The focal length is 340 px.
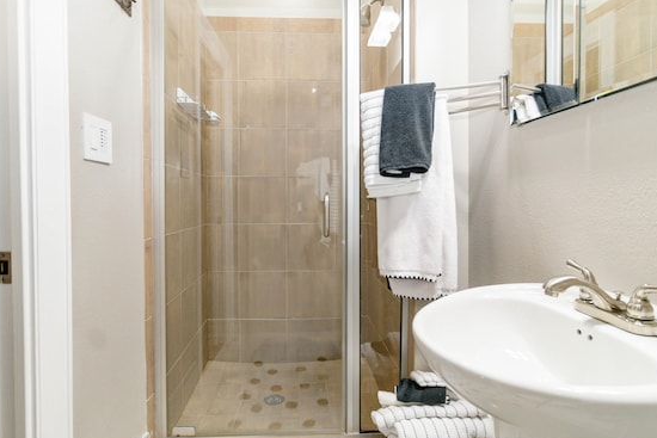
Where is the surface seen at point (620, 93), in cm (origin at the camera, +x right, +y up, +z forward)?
(61, 26, 73)

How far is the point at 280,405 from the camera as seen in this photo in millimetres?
1428

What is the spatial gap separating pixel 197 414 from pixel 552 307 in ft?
4.40

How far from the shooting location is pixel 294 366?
5.02 feet

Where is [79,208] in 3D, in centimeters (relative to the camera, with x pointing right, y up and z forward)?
(-64, 3, 84)

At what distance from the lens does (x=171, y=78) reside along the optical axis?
1.34m

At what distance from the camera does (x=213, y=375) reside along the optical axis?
150 centimetres

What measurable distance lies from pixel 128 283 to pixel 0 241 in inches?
16.6

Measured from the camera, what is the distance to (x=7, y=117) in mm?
707

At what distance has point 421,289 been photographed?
1198mm

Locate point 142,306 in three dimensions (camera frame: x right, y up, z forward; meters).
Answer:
(-0.68, -0.32, 1.20)

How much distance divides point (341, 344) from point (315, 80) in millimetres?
1133

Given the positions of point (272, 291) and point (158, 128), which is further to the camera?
point (272, 291)

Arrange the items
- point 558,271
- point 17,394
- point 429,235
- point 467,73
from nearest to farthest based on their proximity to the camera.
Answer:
point 17,394, point 558,271, point 429,235, point 467,73

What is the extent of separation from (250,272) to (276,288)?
0.47 feet

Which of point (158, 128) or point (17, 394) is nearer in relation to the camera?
point (17, 394)

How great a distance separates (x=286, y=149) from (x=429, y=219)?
70cm

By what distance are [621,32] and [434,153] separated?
53cm

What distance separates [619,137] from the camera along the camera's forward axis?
2.42ft

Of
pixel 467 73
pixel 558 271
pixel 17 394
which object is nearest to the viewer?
pixel 17 394

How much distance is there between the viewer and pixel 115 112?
1.01 metres

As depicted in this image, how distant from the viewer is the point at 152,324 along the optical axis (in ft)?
4.21
